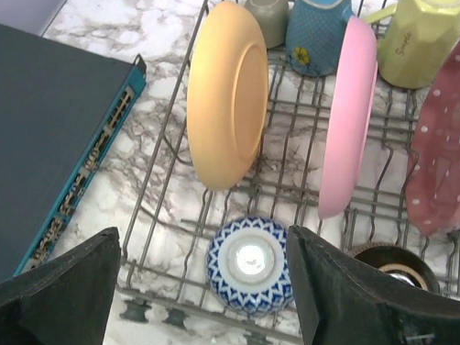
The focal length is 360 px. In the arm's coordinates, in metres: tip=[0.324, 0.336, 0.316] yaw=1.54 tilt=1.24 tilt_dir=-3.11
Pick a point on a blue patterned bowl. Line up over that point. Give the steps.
Blue patterned bowl: pixel (247, 274)
Going straight down, the gripper lands at: (255, 291)
Offset right in the picture ≈ -0.006 m
Offset up in the picture ≈ 0.016 m
Picture right, in the arm's axes = (cos(yaw), sin(yaw)) = (cos(1.54), sin(1.54)) = (0.031, 1.000)
Picture up, in the arm's axes = (-sin(yaw), cos(yaw)) = (-1.000, 0.031)
Move = offset right × picture right + offset up × picture up = -0.006 × (0.031, 1.000) + 0.016 × (-1.000, 0.031) = (-0.016, -0.006) m
Target = tip + move = (0.324, 0.336) + (-0.016, -0.006) = (0.308, 0.330) m
Distance to move = √((-0.016)² + (-0.006)²) = 0.017 m
Lined up before the move (within 0.02 m)? 0.017 < 0.02, so yes
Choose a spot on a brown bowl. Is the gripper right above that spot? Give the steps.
Brown bowl: pixel (392, 260)
Going straight down, the gripper lands at: (255, 291)
Offset right in the picture ≈ 0.135 m
Offset up in the picture ≈ 0.025 m
Picture right, in the arm's axes = (cos(yaw), sin(yaw)) = (cos(1.54), sin(1.54)) = (0.031, 1.000)
Picture up, in the arm's axes = (-sin(yaw), cos(yaw)) = (-1.000, 0.031)
Move = offset right × picture right + offset up × picture up = 0.135 × (0.031, 1.000) + 0.025 × (-1.000, 0.031) = (-0.021, 0.136) m
Target = tip + move = (0.324, 0.336) + (-0.021, 0.136) = (0.303, 0.472) m
Distance to move = √((-0.021)² + 0.136²) = 0.138 m
Lined up (within 0.02 m)? 0.138 ≥ 0.02, so no
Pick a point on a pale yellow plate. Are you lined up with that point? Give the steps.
Pale yellow plate: pixel (229, 77)
Going straight down, the gripper lands at: (255, 291)
Offset right in the picture ≈ -0.005 m
Offset up in the picture ≈ 0.173 m
Picture right, in the arm's axes = (cos(yaw), sin(yaw)) = (cos(1.54), sin(1.54)) = (0.031, 1.000)
Picture up, in the arm's axes = (-sin(yaw), cos(yaw)) = (-1.000, 0.031)
Move = offset right × picture right + offset up × picture up = -0.005 × (0.031, 1.000) + 0.173 × (-1.000, 0.031) = (-0.173, 0.000) m
Target = tip + move = (0.324, 0.336) + (-0.173, 0.000) = (0.151, 0.336) m
Distance to move = √((-0.173)² + 0.000²) = 0.173 m
Lined up (within 0.02 m)? 0.173 ≥ 0.02, so no
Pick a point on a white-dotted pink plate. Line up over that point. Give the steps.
White-dotted pink plate: pixel (459, 157)
Going straight down, the gripper lands at: (255, 291)
Offset right in the picture ≈ 0.199 m
Offset up in the picture ≈ 0.110 m
Picture right, in the arm's axes = (cos(yaw), sin(yaw)) = (cos(1.54), sin(1.54)) = (0.031, 1.000)
Picture up, in the arm's axes = (-sin(yaw), cos(yaw)) = (-1.000, 0.031)
Move = offset right × picture right + offset up × picture up = 0.199 × (0.031, 1.000) + 0.110 × (-1.000, 0.031) = (-0.104, 0.202) m
Target = tip + move = (0.324, 0.336) + (-0.104, 0.202) = (0.220, 0.538) m
Distance to move = √((-0.104)² + 0.202²) = 0.227 m
Lined up before the move (within 0.02 m)? 0.227 ≥ 0.02, so no
